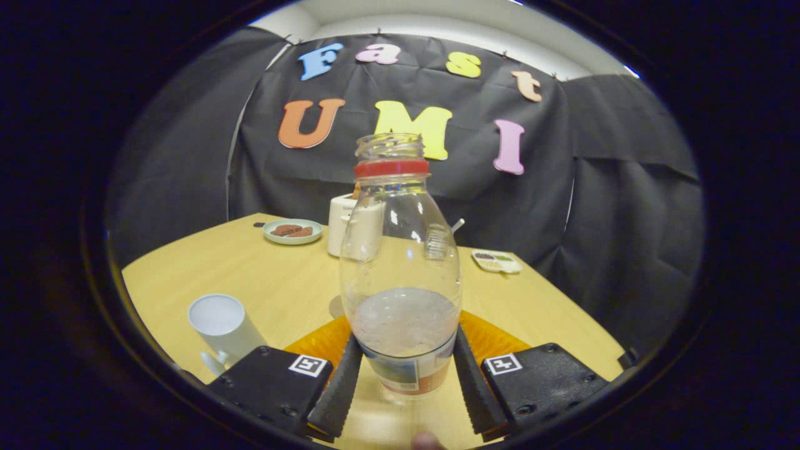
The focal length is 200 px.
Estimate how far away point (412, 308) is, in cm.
8.5
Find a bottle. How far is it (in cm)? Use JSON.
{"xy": [398, 254], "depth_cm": 8.3}
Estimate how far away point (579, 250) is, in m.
0.71
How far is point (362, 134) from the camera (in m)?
0.76
